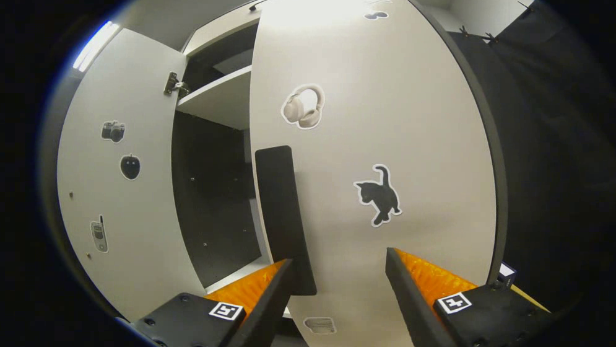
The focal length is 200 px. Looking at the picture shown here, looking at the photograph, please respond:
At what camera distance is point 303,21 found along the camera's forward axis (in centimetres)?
20.8

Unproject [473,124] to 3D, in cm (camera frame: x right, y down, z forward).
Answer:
(17.3, -6.0, 15.0)

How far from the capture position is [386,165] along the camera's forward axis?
0.572ft

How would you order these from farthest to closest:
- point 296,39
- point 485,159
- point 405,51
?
point 296,39
point 405,51
point 485,159

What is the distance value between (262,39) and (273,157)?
0.210 m

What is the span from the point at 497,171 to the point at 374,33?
24.0 centimetres

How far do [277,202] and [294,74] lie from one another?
0.529ft

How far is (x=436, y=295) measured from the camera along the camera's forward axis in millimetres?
67

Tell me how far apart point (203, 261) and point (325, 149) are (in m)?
0.397

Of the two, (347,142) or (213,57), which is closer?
(347,142)

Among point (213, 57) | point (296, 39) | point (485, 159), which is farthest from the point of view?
point (213, 57)

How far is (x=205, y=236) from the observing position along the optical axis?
392 millimetres

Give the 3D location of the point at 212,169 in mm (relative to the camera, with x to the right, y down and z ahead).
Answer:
(-238, -11, 449)

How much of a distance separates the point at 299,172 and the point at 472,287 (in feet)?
0.583

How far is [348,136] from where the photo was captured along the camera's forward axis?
0.605 ft

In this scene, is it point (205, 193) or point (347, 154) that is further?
point (205, 193)

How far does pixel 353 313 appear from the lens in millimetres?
174

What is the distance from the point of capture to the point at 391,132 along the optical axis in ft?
0.572

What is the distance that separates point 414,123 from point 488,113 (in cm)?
10.2

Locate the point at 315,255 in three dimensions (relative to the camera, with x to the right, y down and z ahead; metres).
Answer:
(0.006, 0.095, 0.187)

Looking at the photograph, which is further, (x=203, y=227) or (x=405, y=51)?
(x=203, y=227)

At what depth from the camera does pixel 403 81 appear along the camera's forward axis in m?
0.172

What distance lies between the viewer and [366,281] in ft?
0.567
